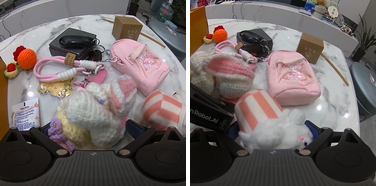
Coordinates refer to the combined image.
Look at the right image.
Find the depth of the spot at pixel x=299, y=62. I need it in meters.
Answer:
0.212 m
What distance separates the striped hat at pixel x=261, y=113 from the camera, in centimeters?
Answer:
10.3 cm
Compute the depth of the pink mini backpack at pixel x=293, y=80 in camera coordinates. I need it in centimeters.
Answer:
19.9 cm
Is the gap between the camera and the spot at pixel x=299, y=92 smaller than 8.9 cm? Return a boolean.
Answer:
false
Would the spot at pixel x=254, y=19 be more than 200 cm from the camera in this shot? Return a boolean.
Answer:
false
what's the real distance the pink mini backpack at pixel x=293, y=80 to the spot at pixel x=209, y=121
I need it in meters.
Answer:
0.155 m
